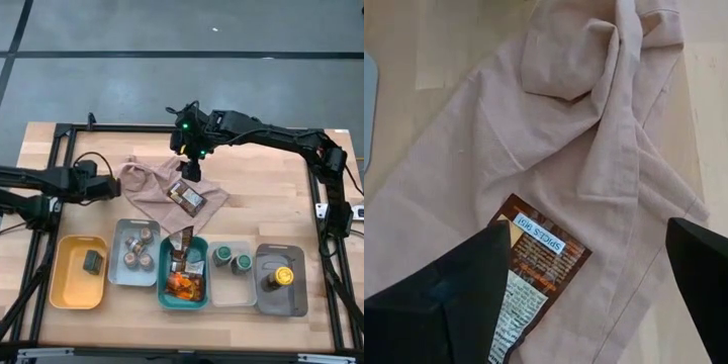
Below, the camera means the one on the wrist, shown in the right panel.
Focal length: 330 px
**How much do I need to move up or down, in my own frame, to center the gripper on the orange-brown spice packet at (531, 273)?
a. down: 91 millimeters
b. up: 91 millimeters**
a

**How far is the beige-pink cloth at (576, 132) from the tool's pointing line, up or down, in the wrist camera image?**
up: 3 millimeters

**By how much should the gripper move forward to bring its tips level with the beige-pink cloth at (576, 132)?
a. 231 millimeters
b. 147 millimeters**
b

**Tell me whether the orange-brown spice packet at (531, 273) is left or right of the end effector.
a. left
b. right**
a

**Quick one: depth of the orange-brown spice packet at (531, 273)?
a. 125 millimeters
b. 240 millimeters**
b

